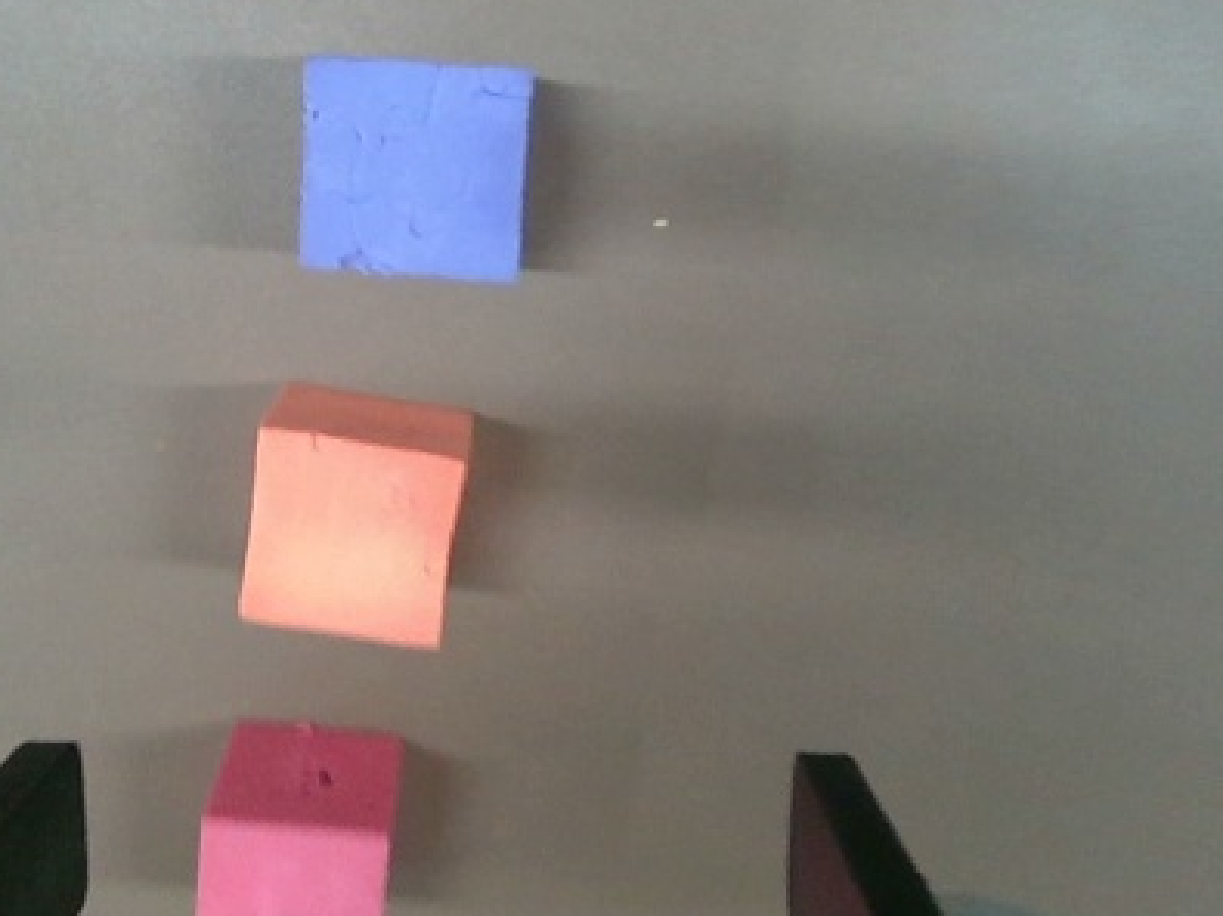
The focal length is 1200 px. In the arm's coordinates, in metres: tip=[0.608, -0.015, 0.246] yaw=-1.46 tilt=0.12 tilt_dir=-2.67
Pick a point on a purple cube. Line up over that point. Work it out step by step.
Purple cube: at (416, 168)
Going straight down, the gripper lands at: (451, 436)
Offset right in the picture ≈ -0.007 m
Offset up in the picture ≈ 0.081 m
Picture right, in the arm's axes = (cos(yaw), sin(yaw)) = (cos(-1.46), sin(-1.46)) = (0.111, -0.994)
Picture up, in the arm's axes = (-sin(yaw), cos(yaw)) = (0.994, 0.111)
Move = offset right · picture right + offset up · picture up = -0.007 · (0.111, -0.994) + 0.081 · (0.994, 0.111) = (0.080, 0.016) m
Target = tip + move = (0.608, -0.015) + (0.080, 0.016) = (0.688, 0.001) m
Length of the move = √(0.080² + 0.016²) = 0.082 m
Lined up to begin with (within 0.02 m)? 0.082 ≥ 0.02, so no
